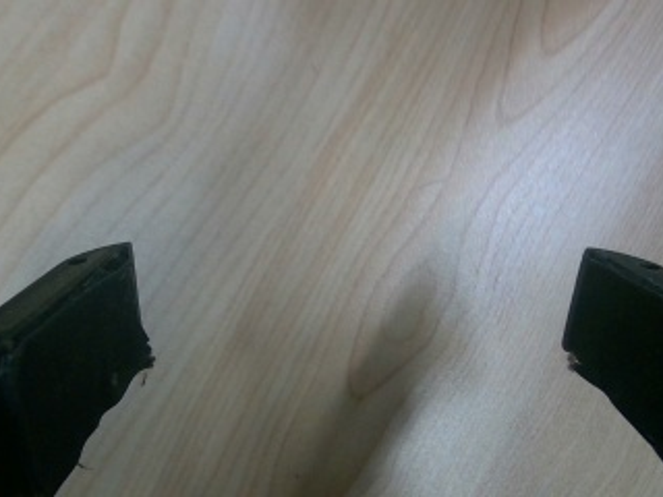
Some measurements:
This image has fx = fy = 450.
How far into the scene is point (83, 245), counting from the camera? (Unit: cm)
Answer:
13.3
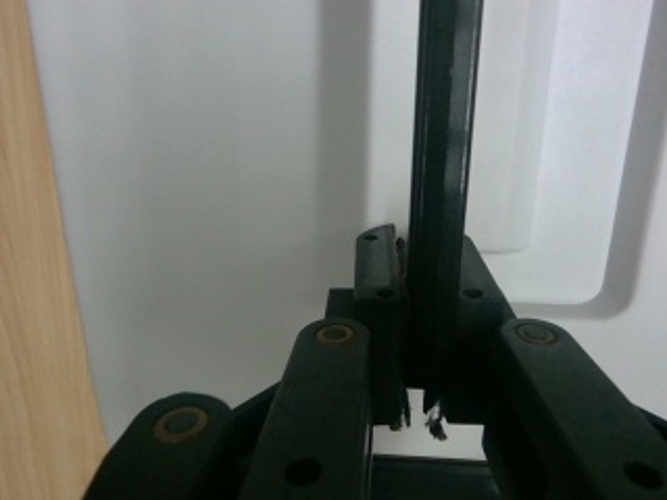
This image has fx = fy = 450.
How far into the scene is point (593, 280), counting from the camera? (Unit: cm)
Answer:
18.6
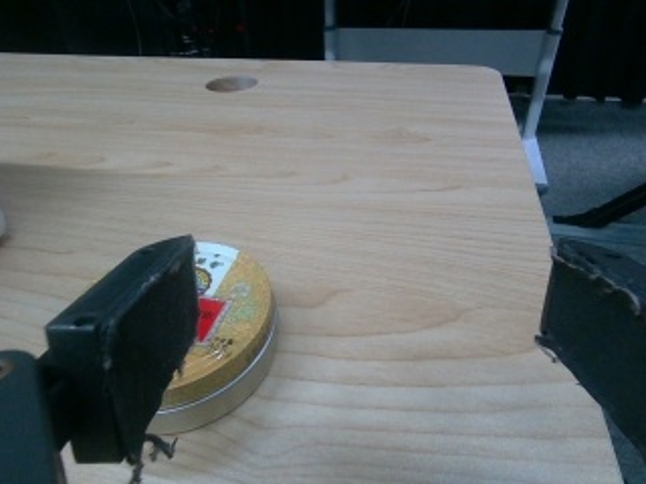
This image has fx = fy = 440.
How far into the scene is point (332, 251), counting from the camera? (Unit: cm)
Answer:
21.0
